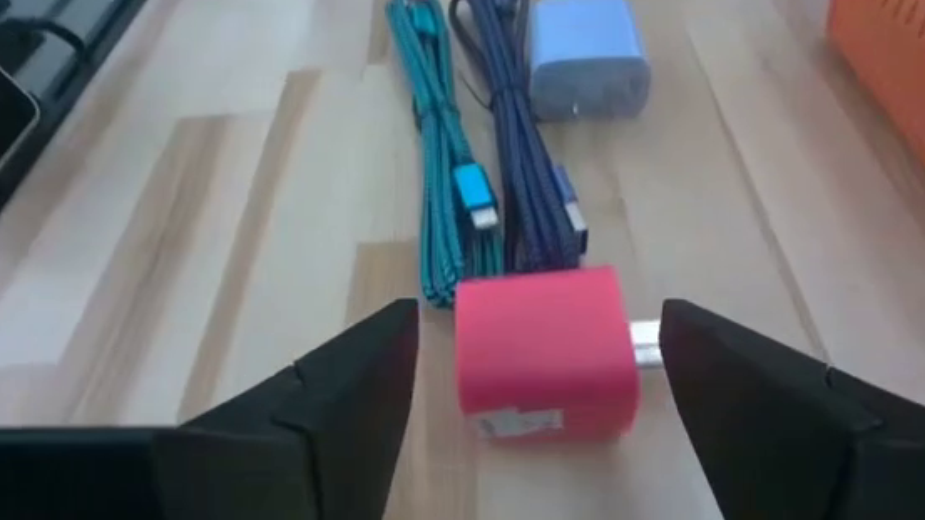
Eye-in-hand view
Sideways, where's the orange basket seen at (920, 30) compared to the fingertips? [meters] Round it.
0.12 m to the right
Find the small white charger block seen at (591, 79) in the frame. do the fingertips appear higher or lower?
Lower
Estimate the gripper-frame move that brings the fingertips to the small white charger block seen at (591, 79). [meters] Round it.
0.02 m to the right, 0.04 m up, 0.10 m forward
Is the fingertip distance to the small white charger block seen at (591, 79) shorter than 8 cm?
No
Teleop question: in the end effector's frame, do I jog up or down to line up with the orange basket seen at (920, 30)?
Up
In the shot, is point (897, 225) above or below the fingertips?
Above
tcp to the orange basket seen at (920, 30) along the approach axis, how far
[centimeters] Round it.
8 cm
